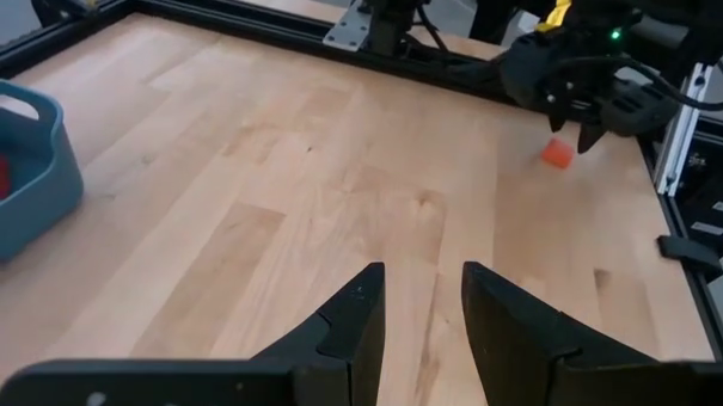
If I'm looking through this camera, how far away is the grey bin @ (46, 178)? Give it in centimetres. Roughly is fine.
about 27 cm
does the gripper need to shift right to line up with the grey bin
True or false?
false
